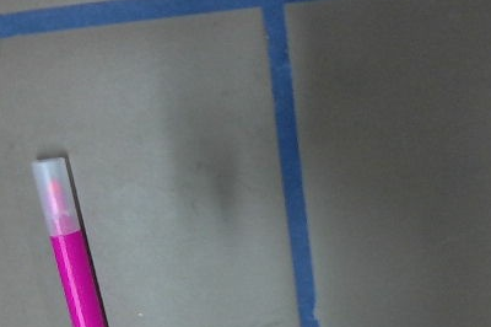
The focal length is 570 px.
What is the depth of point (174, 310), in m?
0.295
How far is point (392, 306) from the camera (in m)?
0.295
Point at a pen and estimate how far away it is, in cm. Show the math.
Position in the image: (54, 187)
Endpoints: (63, 288), (94, 280)
Size in pixels = √((94 − 63)² + (288 − 280)²) = 32 px
Real size ≈ 1.5 cm
Distance = focal length × real size ÷ size in pixels = 570 × 1.5 ÷ 32 = 26.7 cm
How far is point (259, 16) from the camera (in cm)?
25.3
